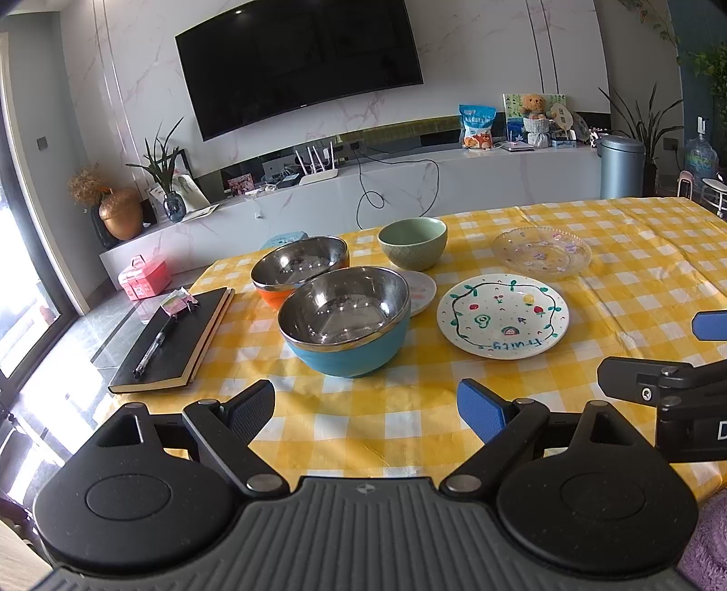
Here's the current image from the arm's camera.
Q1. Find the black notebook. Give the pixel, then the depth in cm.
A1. (175, 339), 40.7 centimeters

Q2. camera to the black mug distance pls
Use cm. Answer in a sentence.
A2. There isn't a black mug in this view.

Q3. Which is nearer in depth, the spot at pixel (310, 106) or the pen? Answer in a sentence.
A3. Of the spot at pixel (310, 106) and the pen, the one in front from the camera's view is the pen.

